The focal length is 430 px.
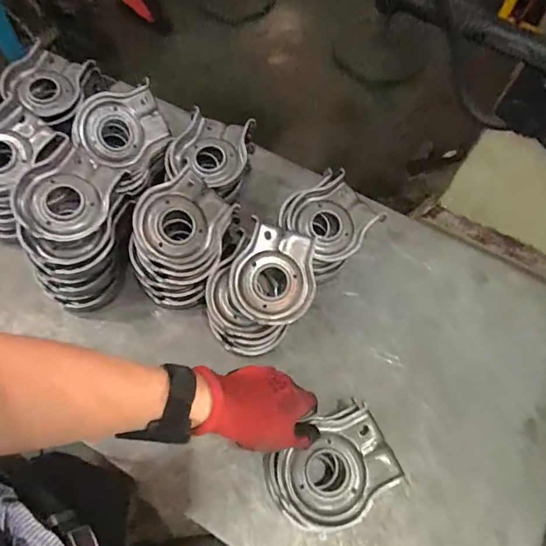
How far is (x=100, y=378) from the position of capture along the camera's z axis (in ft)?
1.08

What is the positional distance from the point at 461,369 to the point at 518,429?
91 mm

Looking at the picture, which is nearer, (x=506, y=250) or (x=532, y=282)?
(x=532, y=282)

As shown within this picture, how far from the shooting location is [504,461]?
0.51 metres

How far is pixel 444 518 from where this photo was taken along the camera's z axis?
1.609 ft

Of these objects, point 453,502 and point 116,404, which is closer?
point 116,404

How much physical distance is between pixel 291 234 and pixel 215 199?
0.361 feet

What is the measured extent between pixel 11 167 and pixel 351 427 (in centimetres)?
53.0

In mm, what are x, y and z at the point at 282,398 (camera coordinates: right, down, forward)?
(9, 120, 414)

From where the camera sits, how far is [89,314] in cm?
57.7

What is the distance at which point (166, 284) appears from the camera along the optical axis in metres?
0.55

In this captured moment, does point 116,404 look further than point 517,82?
No

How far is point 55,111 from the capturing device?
640 millimetres

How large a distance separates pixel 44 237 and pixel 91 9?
1923mm

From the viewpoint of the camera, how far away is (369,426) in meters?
0.48

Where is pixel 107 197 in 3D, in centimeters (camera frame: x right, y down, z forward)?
(-20.8, -9.6, 54.6)

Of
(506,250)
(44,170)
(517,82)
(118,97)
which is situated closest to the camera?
(517,82)

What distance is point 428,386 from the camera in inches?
22.21

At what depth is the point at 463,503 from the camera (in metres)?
0.50

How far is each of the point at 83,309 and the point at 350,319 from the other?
35.7 centimetres

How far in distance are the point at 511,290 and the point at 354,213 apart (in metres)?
0.25

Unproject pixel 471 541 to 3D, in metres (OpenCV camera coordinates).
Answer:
(0.218, 0.295, 0.477)

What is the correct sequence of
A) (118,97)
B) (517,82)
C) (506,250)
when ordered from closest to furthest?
(517,82), (118,97), (506,250)
